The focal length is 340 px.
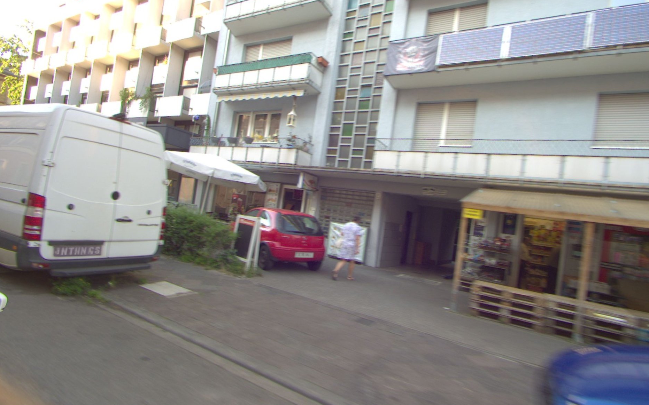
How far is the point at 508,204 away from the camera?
6.30 metres

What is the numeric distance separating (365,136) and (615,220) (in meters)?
7.40

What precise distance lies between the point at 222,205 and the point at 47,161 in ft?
39.1

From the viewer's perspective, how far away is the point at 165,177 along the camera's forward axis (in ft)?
19.7

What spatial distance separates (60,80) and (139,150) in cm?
4289

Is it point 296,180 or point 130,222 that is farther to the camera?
point 296,180

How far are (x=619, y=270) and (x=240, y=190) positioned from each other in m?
12.6

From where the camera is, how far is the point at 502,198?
23.4 ft

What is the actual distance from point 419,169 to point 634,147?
15.1 ft

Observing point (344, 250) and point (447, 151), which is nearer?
point (344, 250)

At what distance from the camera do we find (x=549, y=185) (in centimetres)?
770

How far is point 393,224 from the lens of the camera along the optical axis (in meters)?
12.0

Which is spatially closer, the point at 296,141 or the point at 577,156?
the point at 577,156

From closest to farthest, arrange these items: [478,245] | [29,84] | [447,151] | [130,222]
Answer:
[130,222] → [478,245] → [447,151] → [29,84]

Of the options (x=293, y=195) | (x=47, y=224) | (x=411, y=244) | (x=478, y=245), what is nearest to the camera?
(x=47, y=224)

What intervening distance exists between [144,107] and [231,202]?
55.1 ft

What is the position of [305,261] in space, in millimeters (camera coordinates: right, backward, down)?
(-468, -8361, 1396)

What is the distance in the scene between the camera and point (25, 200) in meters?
4.47

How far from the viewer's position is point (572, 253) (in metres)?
8.36

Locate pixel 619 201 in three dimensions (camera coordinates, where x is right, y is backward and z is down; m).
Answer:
(6.09, -6.99, -0.01)

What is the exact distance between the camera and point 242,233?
24.9ft

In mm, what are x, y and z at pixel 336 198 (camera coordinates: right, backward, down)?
(449, -12899, -126)

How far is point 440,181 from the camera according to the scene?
9.19m
